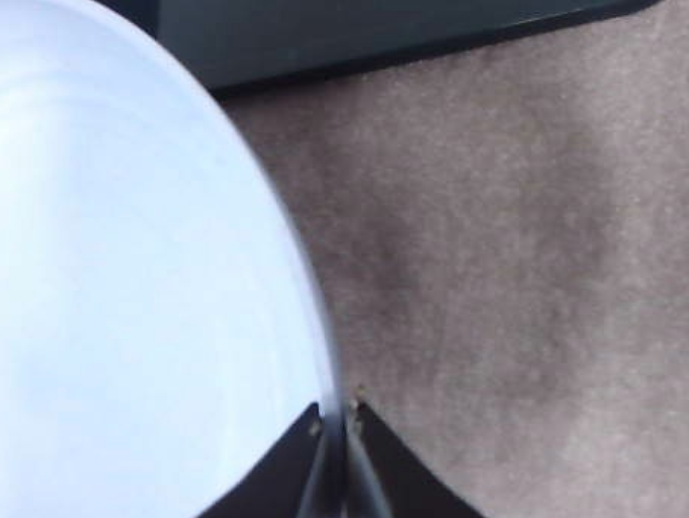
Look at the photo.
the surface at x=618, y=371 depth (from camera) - 0.199m
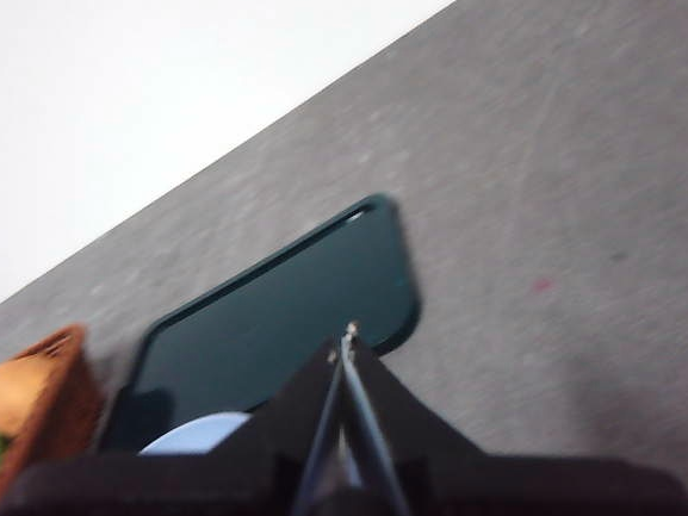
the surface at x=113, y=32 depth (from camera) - 0.703m
